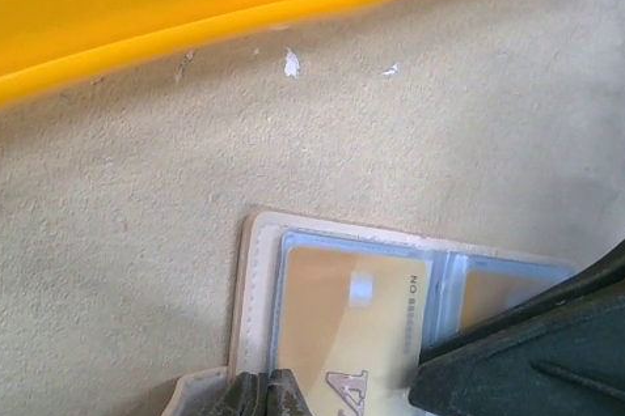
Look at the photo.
Give the distance from the end effector fingertips to the tan credit card at (351, 293). In millimetres, please. Format: JSON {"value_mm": 39}
